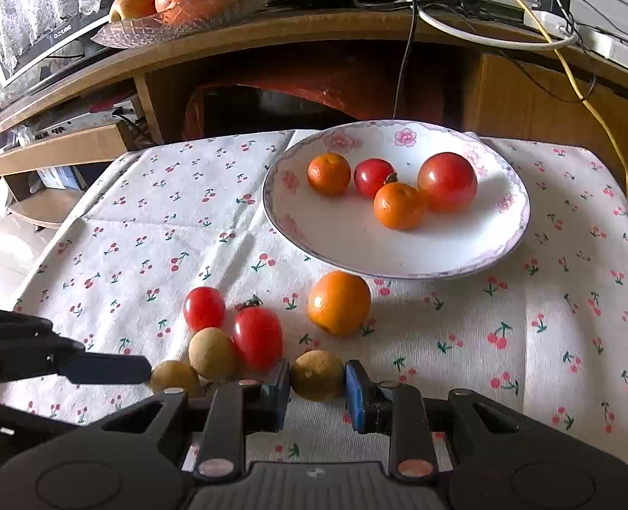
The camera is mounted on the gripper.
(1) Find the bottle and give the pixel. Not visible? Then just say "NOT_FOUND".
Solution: NOT_FOUND
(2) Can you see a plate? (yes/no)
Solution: Yes
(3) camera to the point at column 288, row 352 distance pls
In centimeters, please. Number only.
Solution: 18
